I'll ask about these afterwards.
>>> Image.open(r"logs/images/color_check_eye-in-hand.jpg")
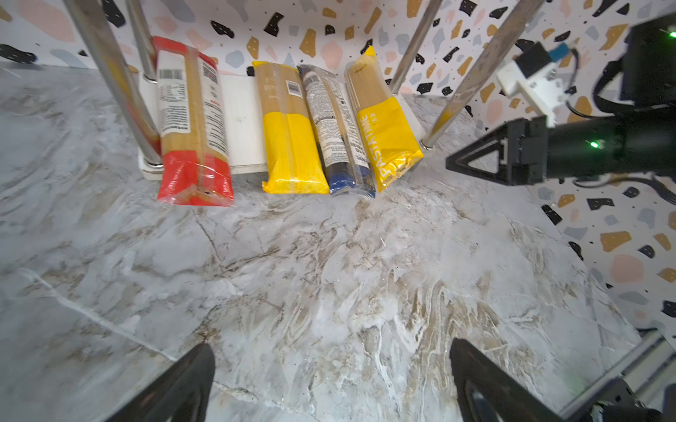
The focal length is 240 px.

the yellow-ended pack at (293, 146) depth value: 33.7 cm.
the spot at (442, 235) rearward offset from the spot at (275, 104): 9.2 cm.
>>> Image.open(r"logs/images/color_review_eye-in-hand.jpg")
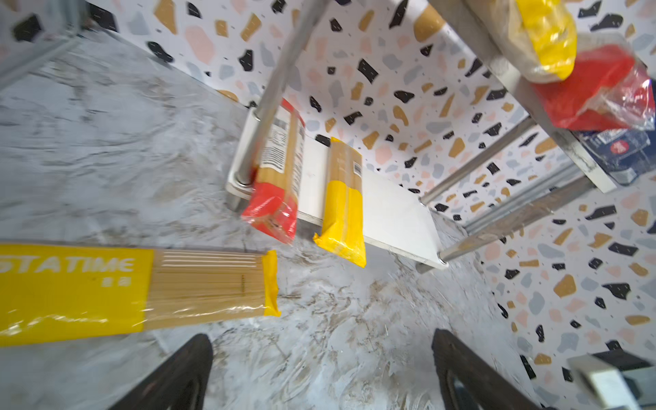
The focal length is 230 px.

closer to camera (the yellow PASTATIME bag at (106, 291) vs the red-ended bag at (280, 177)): The yellow PASTATIME bag.
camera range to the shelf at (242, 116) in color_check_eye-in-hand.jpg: 38.0 cm.
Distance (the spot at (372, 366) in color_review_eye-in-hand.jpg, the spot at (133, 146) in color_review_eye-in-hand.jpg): 48.5 cm.
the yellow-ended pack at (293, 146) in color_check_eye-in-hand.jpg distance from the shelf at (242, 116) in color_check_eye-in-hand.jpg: 11.4 cm.
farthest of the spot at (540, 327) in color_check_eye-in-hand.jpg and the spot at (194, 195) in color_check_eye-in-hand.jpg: The spot at (540, 327) in color_check_eye-in-hand.jpg.
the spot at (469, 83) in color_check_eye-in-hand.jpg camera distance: 38.2 cm.
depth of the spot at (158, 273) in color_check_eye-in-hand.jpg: 29.6 cm.
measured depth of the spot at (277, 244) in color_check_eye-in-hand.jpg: 36.0 cm.
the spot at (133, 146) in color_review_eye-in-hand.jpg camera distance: 34.3 cm.
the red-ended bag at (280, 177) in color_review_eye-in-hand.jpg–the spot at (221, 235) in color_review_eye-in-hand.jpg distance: 12.5 cm.
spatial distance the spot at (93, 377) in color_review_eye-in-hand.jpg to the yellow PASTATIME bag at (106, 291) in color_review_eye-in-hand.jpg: 7.1 cm.
